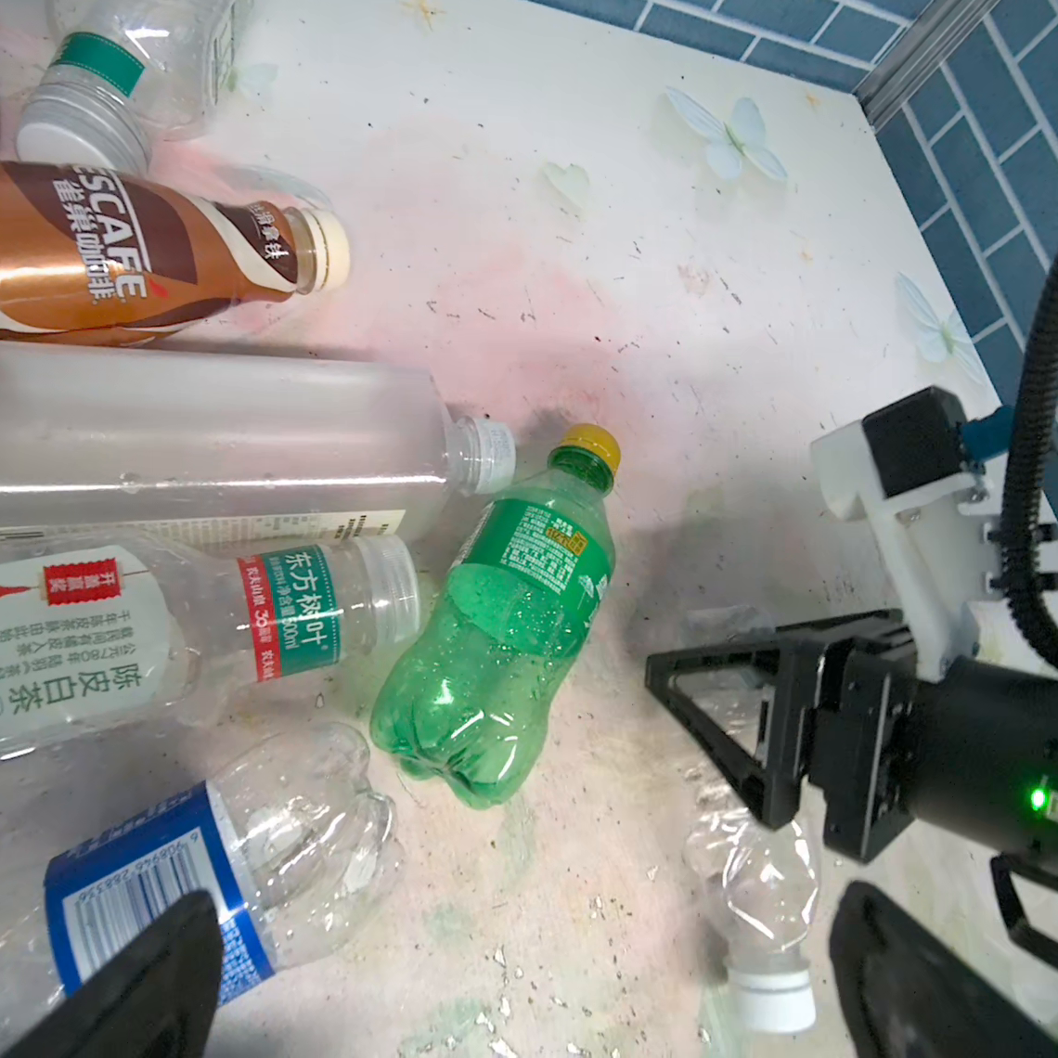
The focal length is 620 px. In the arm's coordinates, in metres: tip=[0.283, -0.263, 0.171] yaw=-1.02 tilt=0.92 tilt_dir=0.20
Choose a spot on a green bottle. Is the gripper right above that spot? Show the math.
Green bottle: at (464, 700)
Where the gripper would land: (360, 870)
Gap right in the picture ~ 0.030 m
Gap up in the picture ~ 0.049 m
Picture right, in the arm's axes = (cos(yaw), sin(yaw)) = (cos(-1.02), sin(-1.02)) = (0.523, -0.852)
Picture up, in the arm's axes = (-sin(yaw), cos(yaw)) = (0.852, 0.523)
Move = gap right * picture right + gap up * picture up = 0.030 * (0.523, -0.852) + 0.049 * (0.852, 0.523) = (0.057, 0.000) m
Target = tip + move = (0.283, -0.263) + (0.057, 0.000) = (0.340, -0.263) m
Distance to move = sqrt(0.057**2 + 0.000**2) = 0.057 m
Lined up (within 0.02 m)? 0.057 >= 0.02, so no
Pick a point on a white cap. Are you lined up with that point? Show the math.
White cap: at (773, 998)
Where the gripper would land: (360, 870)
Gap right in the picture ~ 0.185 m
Gap up in the picture ~ -0.053 m
Picture right, in the arm's axes = (cos(yaw), sin(yaw)) = (cos(-1.02), sin(-1.02)) = (0.523, -0.852)
Picture up, in the arm's axes = (-sin(yaw), cos(yaw)) = (0.852, 0.523)
Move = gap right * picture right + gap up * picture up = 0.185 * (0.523, -0.852) + (-0.053) * (0.852, 0.523) = (0.052, -0.185) m
Target = tip + move = (0.283, -0.263) + (0.052, -0.185) = (0.335, -0.448) m
Distance to move = sqrt(0.052**2 + (-0.185)**2) = 0.192 m
Lined up (within 0.02 m)? 0.192 >= 0.02, so no
